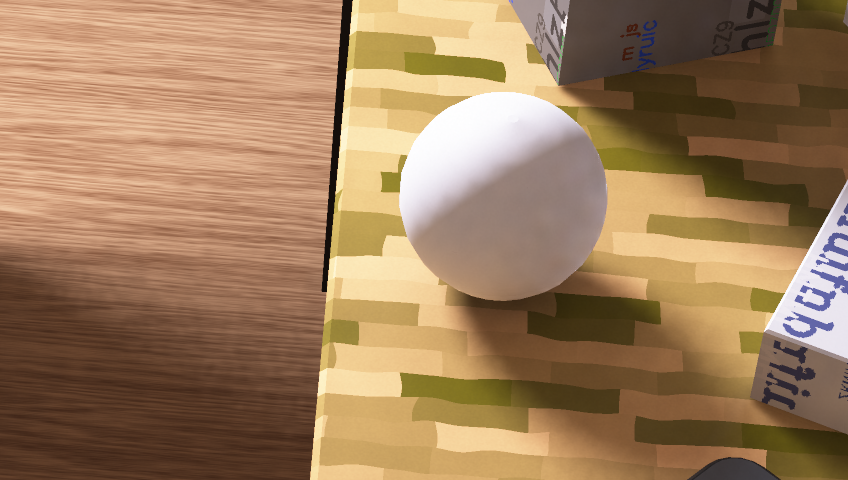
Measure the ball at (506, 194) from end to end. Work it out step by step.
True size: about 5.6 cm
Edge pixels: (411, 242), (596, 150)
Apparent size = sqrt((596 - 411)^2 + (242 - 150)^2) = 207 px
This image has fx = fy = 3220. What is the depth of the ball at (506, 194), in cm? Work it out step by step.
Distance from the camera = focal length * true size / apparent size = 3220 * 5.6 / 207 = 87.1 cm
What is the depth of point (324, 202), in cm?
188.0
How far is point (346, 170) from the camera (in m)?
0.921
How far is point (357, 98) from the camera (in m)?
0.944
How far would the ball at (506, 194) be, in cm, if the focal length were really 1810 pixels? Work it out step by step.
Distance from the camera = focal length * true size / apparent size = 1810 * 5.6 / 207 = 49.0 cm
